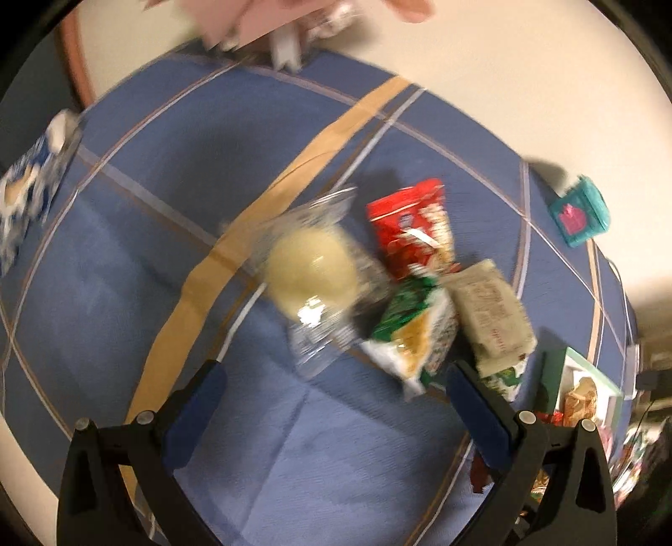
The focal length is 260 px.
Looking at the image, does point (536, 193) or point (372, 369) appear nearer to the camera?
point (372, 369)

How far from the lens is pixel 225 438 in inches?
5.02

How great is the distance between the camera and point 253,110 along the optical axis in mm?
204

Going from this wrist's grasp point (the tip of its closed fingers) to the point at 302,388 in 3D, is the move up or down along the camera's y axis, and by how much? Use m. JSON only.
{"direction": "down", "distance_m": 0.026}

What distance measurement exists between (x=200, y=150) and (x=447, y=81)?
332 mm

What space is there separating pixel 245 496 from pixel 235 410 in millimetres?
63

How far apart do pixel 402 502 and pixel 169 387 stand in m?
0.178

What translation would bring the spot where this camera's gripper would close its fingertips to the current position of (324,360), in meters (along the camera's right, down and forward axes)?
(-0.006, 0.009, 0.024)

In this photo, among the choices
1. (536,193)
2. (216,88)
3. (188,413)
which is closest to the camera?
(188,413)

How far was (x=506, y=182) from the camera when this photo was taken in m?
0.248

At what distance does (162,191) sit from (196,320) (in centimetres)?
11.3

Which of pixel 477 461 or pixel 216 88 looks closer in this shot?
pixel 477 461

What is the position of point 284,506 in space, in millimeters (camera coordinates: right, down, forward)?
(-32, 142, 120)

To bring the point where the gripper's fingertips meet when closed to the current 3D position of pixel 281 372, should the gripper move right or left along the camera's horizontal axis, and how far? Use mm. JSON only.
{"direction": "left", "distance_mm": 32}

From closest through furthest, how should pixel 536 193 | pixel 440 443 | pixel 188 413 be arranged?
pixel 188 413
pixel 440 443
pixel 536 193

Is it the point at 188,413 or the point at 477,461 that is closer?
the point at 188,413

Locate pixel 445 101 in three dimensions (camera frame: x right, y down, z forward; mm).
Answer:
(162, -274, 279)

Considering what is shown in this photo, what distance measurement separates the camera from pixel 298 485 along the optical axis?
12.7 centimetres

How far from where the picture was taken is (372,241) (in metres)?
0.183

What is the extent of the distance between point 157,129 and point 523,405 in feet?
1.464

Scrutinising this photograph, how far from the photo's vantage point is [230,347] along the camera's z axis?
5.69 inches

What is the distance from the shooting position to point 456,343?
17.4 cm

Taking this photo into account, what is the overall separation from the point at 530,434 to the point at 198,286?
0.183 metres

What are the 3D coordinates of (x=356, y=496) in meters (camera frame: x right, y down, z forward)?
(0.015, 0.139, 0.131)

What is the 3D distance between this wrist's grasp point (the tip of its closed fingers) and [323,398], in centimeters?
3.7

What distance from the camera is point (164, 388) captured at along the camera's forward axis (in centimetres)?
12.7

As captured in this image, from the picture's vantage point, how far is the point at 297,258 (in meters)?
0.127
